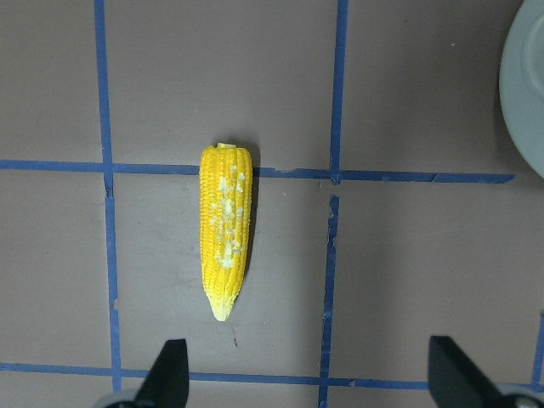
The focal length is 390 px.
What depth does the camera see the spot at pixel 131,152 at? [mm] 408 millimeters
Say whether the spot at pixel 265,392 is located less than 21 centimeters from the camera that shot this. no
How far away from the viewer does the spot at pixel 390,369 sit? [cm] 45 centimeters
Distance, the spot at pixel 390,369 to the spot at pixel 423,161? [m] 0.24 meters
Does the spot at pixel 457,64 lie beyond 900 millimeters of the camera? no
